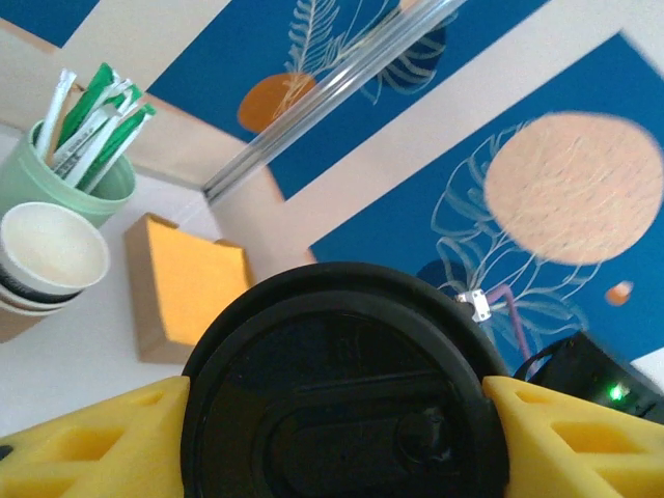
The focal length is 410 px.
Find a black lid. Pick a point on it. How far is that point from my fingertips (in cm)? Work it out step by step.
Where the fingertips would meet: pixel (339, 400), depth ≈ 9.4 cm
Black lid: pixel (335, 378), depth ≈ 8.9 cm
Forward = object depth − fingertip depth = 8.9 − 9.4 = -0.5 cm
Right of the fingertips ≈ -0.1 cm
Down from the fingertips ≈ -0.6 cm
Straight-line distance = √(forward² + right² + down²) = √((-0.5)² + (-0.1)² + (-0.6)²) = 0.8 cm
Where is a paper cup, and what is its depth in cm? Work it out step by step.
Location: (54, 254)
Edge pixels: (54, 204), (54, 303)
Size in the image = 303 − 204 = 99 px
Real size ≈ 8.9 cm
Depth = focal length × real size ÷ size in the image = 410 × 8.9 ÷ 99 = 36.9 cm
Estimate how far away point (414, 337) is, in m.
0.088
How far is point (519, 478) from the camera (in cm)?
7.4
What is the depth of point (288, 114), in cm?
82.4
